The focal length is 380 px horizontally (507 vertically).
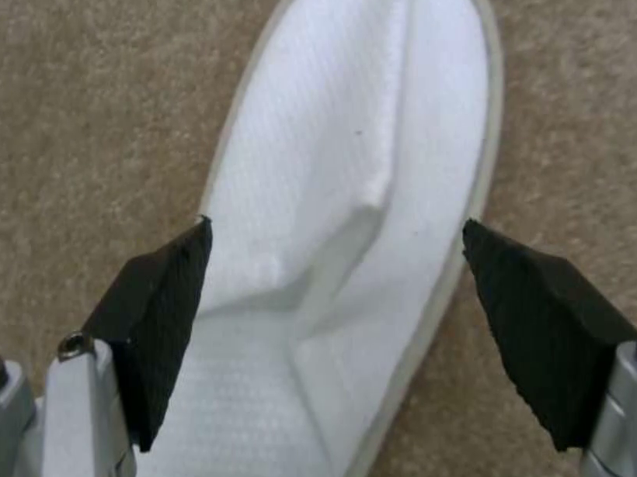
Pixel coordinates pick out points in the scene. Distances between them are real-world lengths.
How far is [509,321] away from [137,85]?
18.4 cm

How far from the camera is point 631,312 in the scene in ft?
0.46

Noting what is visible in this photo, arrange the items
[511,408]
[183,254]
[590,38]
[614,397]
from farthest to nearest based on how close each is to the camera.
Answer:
[590,38] → [511,408] → [183,254] → [614,397]

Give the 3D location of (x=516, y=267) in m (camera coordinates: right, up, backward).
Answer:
(0.055, -0.006, -0.105)

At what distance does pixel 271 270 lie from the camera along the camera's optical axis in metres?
0.14

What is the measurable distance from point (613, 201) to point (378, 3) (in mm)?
110

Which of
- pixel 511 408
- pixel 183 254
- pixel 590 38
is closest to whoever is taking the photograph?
pixel 183 254

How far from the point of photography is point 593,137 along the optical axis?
15.9 centimetres

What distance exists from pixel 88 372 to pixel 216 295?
7.3 cm

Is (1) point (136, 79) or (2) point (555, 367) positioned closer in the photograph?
(2) point (555, 367)

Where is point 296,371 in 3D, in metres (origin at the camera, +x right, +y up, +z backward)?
(-0.008, -0.036, -0.136)

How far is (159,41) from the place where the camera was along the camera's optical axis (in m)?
0.19

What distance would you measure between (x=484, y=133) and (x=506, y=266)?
6.2cm

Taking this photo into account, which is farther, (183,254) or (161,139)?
(161,139)

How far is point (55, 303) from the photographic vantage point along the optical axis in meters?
0.17

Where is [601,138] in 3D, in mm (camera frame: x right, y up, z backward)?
(117, 31, -159)

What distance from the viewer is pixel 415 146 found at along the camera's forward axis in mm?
150

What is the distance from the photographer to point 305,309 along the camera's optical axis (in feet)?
0.45

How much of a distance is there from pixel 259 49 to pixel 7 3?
0.518ft

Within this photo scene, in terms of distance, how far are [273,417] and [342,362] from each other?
29 mm

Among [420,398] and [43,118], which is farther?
[43,118]

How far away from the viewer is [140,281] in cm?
9.6

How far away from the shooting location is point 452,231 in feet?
0.48
